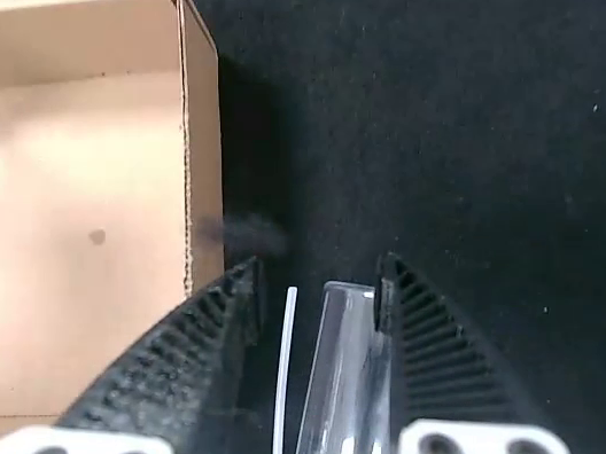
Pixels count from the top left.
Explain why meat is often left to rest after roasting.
Resting lets the juices settle through the meat, so less runs out when it is carved.
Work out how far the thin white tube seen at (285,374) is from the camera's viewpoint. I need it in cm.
19.3
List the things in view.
An open cardboard box, a thin white stick, a clear plastic object, two ridged black gripper fingers and a dark surface.
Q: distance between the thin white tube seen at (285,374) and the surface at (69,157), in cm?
12.4
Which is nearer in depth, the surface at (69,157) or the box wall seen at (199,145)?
box wall seen at (199,145)
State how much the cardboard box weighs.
Can't tell from the photo.
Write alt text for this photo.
A robot gripper hovers over a dark surface near an open cardboard box, a clear plastic object and a thin white stick.
